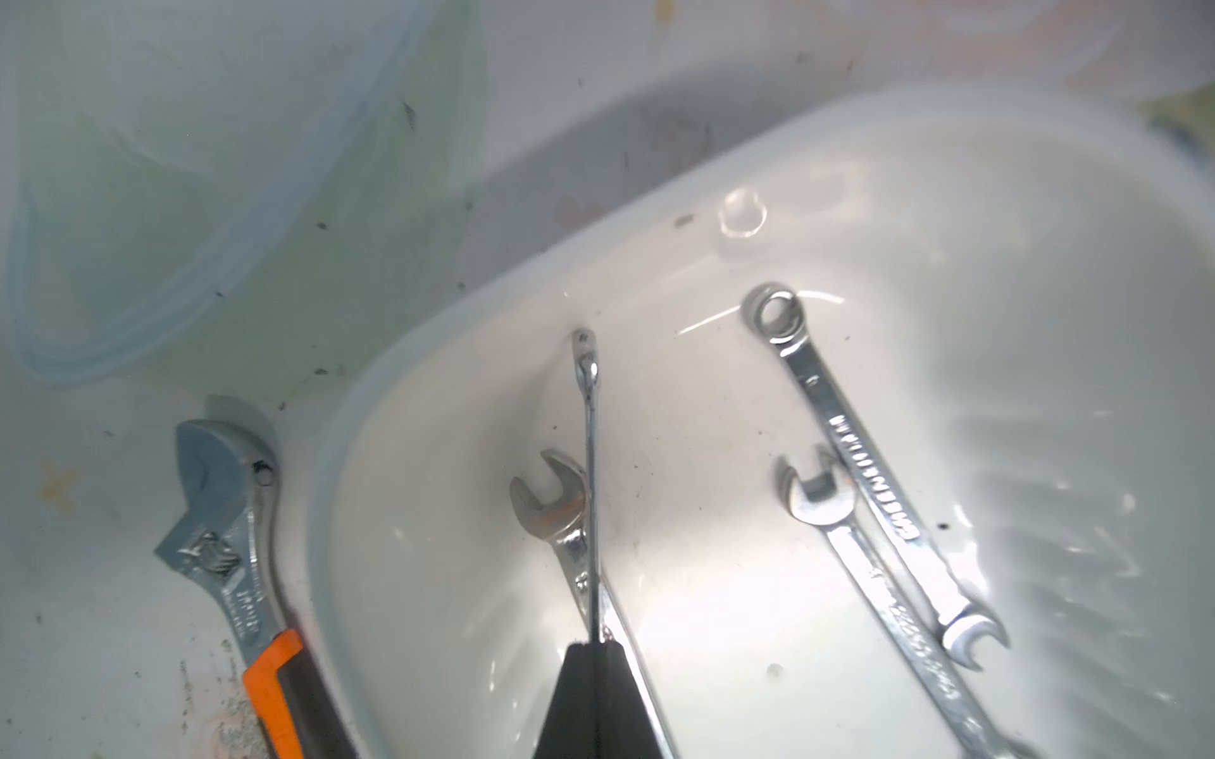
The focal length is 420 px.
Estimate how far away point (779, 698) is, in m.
0.137
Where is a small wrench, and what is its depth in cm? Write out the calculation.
Pixel: (774, 312)
Edge pixels: (757, 289), (974, 639)
Apparent span = √((974 − 757)² + (639 − 289)²) = 412 px
True span ≈ 11.7 cm
Distance from the camera = focal length × true span / apparent span = 420 × 11.7 / 412 = 11.9 cm
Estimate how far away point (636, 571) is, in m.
0.140
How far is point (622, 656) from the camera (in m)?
0.085
